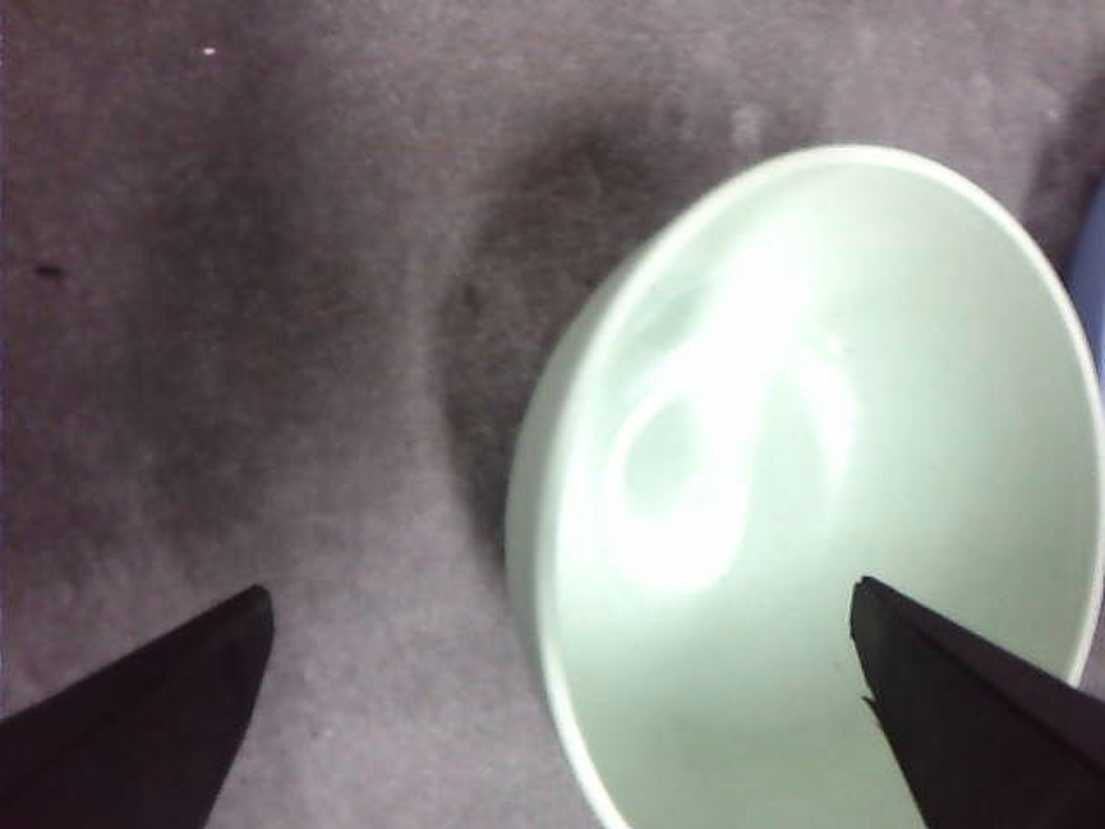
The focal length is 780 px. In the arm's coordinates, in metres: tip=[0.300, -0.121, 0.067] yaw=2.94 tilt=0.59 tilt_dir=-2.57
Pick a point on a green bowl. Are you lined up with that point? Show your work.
Green bowl: pixel (831, 384)
Spot straight below the gripper: (471, 563)
Offset right in the picture: about 0.089 m
Offset up in the picture: about 0.040 m
Picture right, in the arm's axes = (cos(yaw), sin(yaw)) = (cos(2.94), sin(2.94)) = (-0.980, 0.200)
Picture up, in the arm's axes = (-sin(yaw), cos(yaw)) = (-0.200, -0.980)
Move = offset right * picture right + offset up * picture up = 0.089 * (-0.980, 0.200) + 0.040 * (-0.200, -0.980) = (-0.095, -0.021) m
Target = tip + move = (0.300, -0.121) + (-0.095, -0.021) = (0.205, -0.142) m
Length of the move = sqrt((-0.095)^2 + (-0.021)^2) = 0.097 m
Lined up (within 0.02 m)? 0.097 >= 0.02, so no
